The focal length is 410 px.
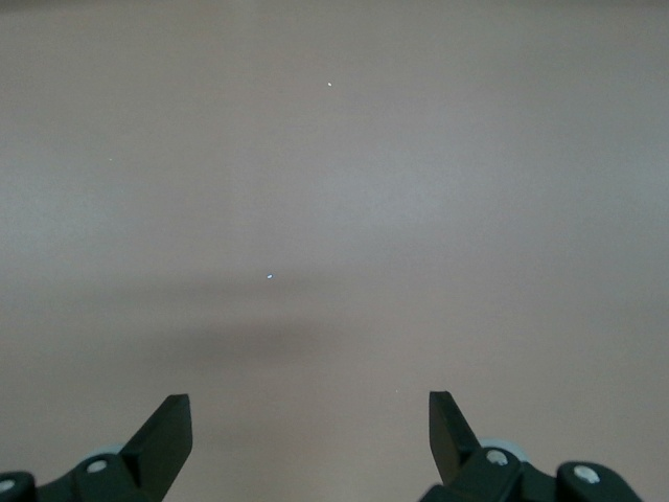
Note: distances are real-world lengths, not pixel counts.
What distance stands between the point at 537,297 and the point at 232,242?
0.47 meters

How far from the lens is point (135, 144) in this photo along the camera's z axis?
1.940 ft

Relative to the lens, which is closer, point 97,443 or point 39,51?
point 39,51

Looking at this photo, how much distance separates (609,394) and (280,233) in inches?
22.46

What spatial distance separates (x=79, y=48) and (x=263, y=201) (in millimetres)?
345

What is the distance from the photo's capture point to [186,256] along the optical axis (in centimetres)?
60.3

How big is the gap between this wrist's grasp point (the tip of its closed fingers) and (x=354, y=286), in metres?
0.45

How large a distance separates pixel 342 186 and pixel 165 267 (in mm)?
290

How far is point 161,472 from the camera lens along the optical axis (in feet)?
0.41

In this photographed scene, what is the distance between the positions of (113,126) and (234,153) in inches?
7.17

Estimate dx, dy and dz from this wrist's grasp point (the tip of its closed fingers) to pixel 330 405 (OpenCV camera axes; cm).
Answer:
(0.1, 17.6, 45.9)

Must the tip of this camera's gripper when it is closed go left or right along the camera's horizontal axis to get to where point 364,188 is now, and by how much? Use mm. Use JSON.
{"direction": "right", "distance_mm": 51}

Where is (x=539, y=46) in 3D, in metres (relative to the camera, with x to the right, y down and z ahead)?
(0.299, -0.304, 0.591)

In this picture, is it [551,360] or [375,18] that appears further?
[551,360]

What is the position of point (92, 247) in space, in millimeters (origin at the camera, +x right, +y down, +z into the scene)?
(-366, -8, 600)

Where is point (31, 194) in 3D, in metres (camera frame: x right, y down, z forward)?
(-0.452, -0.087, 0.593)

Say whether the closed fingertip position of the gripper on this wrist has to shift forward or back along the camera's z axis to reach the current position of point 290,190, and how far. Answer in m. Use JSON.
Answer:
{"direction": "forward", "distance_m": 0.436}

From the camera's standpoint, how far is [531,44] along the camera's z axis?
0.59m

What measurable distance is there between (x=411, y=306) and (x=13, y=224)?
60.8 centimetres

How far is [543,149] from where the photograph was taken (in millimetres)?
601

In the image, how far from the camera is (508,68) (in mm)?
592

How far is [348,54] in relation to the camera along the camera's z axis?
588 mm

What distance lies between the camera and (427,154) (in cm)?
59.9

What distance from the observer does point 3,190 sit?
1.943ft
